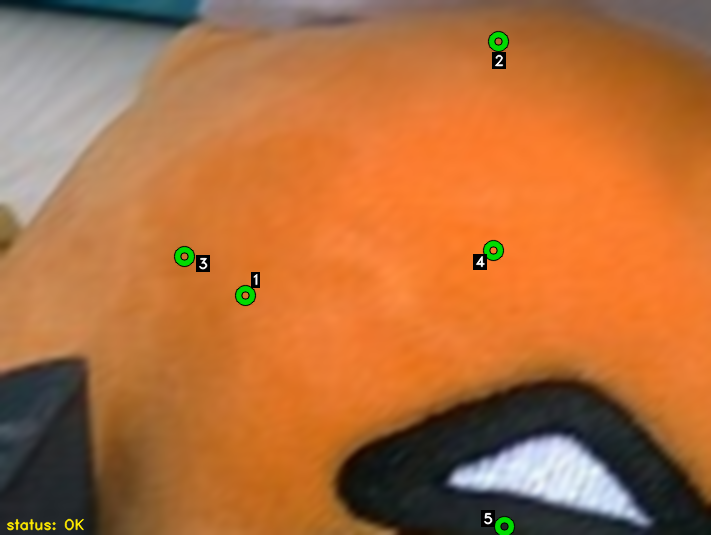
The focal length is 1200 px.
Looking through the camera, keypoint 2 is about 107 mm away.
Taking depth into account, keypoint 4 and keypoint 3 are 24 mm apart.
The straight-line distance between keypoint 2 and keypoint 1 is 34 mm.
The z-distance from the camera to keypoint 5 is 84 mm.
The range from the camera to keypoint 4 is 91 mm.
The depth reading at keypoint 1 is 91 mm.
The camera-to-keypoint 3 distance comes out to 95 mm.
